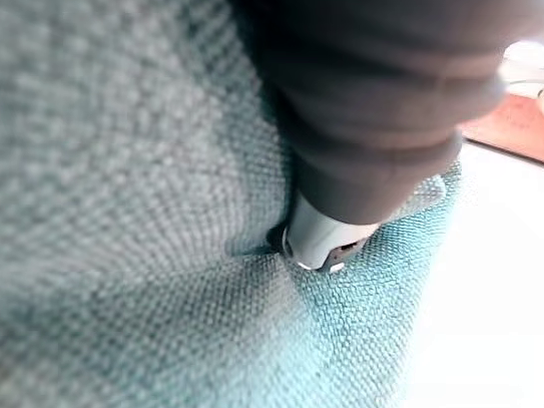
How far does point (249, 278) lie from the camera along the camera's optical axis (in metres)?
0.082

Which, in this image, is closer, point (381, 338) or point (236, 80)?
point (236, 80)

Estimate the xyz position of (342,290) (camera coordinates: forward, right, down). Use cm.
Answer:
(9.7, 2.2, 2.7)

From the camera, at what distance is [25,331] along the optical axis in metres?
0.058

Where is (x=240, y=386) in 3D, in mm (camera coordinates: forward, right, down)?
(77, -8, 46)

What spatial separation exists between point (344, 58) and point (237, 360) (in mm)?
74

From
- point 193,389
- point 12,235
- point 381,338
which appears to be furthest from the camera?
point 381,338

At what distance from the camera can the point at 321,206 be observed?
76 millimetres

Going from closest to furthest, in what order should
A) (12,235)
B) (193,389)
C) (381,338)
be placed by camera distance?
(12,235), (193,389), (381,338)

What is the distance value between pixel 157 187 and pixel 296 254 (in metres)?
0.043

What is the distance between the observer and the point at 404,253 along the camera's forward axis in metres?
0.106

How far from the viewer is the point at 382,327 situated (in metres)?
0.096

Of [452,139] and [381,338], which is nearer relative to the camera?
[452,139]

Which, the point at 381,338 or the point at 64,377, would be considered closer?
the point at 64,377

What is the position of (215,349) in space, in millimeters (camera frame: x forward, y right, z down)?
(77, -14, 37)

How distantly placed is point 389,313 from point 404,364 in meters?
0.015

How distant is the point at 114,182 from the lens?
0.056 metres

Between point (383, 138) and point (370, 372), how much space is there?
2.75 inches

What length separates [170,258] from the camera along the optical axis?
73 mm

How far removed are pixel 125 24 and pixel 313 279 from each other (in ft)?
0.255

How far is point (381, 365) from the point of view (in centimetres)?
9.3

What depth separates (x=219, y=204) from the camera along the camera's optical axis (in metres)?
0.073
